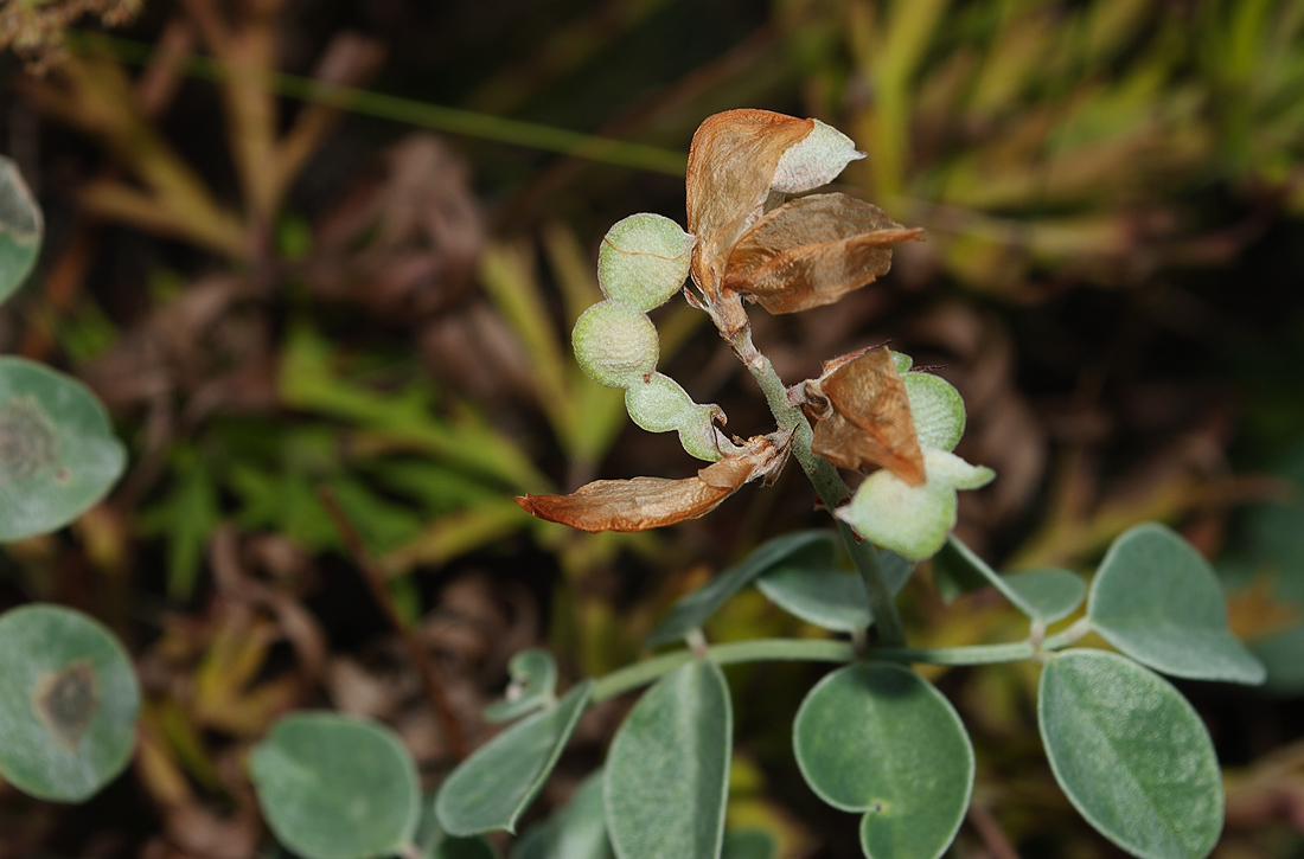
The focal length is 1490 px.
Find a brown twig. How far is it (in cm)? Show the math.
Position in the image: (398, 624)
Edges: (323, 486), (466, 755)
Span in pixels = sqrt((466 - 323)^2 + (755 - 486)^2) = 305 px
Actual span: about 3.8 cm
Depth = focal length * actual span / span in pixels = 1490 * 3.8 / 305 = 18.6 cm
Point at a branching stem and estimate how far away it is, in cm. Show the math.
Position in the image: (812, 655)
Edges: (598, 684), (1071, 640)
Span in pixels = sqrt((1071 - 598)^2 + (684 - 640)^2) = 475 px
Actual span: about 4.8 cm
Depth = focal length * actual span / span in pixels = 1490 * 4.8 / 475 = 15.1 cm
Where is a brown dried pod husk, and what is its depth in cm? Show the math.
Position in the image: (654, 493)
Edges: (532, 514), (782, 462)
Span in pixels = sqrt((782 - 532)^2 + (514 - 462)^2) = 255 px
Actual span: about 2.0 cm
Depth = focal length * actual span / span in pixels = 1490 * 2.0 / 255 = 11.7 cm
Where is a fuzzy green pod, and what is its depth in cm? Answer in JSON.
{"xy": [676, 415], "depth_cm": 12.2}
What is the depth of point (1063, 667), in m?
0.146
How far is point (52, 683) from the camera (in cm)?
16.8
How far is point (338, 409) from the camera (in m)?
0.249
